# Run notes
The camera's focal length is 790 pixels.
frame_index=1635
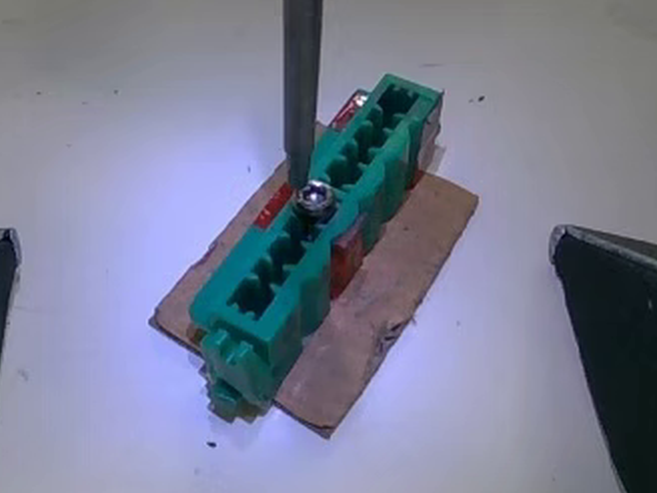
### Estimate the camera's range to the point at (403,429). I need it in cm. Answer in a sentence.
It's 9.9 centimeters away.

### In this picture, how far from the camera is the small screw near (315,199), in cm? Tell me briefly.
Maybe 9.7 centimeters.

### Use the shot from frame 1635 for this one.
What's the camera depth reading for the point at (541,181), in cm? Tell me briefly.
12.1 centimeters.

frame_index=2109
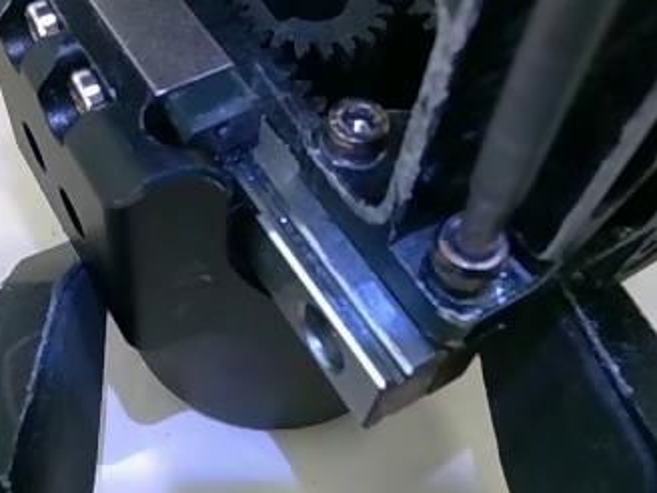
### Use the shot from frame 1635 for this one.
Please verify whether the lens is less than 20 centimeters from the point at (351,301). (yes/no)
Yes.

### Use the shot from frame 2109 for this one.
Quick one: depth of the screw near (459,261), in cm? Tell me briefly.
Estimated at 6.7 centimeters.

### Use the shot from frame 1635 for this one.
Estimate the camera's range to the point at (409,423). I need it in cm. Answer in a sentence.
I'd estimate 9.9 centimeters.

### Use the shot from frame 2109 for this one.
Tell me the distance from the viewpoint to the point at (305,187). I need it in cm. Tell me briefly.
7.1 centimeters, roughly.

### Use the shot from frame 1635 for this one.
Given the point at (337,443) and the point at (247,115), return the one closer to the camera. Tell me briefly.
The point at (337,443), I think.

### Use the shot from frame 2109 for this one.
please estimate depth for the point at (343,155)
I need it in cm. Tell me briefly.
Maybe 7.2 centimeters.

